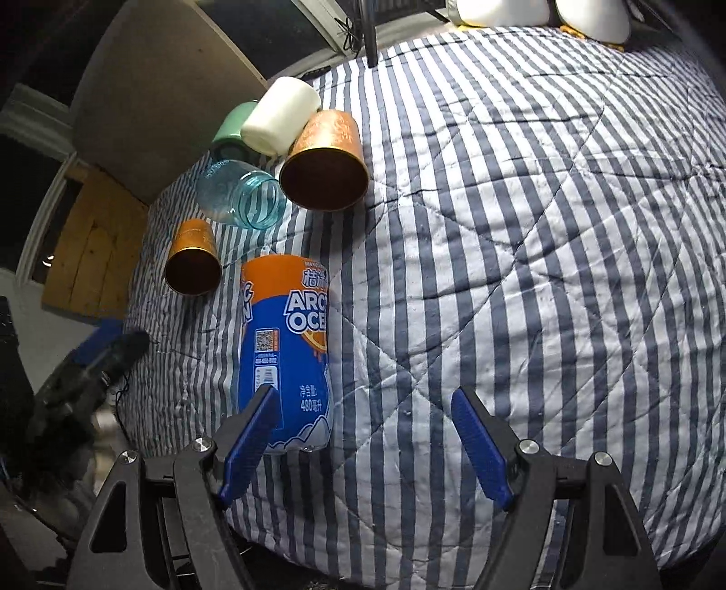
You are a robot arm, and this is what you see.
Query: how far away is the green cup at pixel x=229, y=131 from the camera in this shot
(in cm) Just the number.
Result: 37
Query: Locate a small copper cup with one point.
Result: x=193, y=258
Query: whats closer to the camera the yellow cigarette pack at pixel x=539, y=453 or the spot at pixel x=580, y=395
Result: No yellow cigarette pack in this image.
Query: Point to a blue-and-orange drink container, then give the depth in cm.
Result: x=287, y=345, 21 centimetres
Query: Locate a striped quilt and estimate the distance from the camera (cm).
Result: x=544, y=227, 19 centimetres
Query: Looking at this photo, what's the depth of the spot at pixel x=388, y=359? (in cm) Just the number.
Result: 23
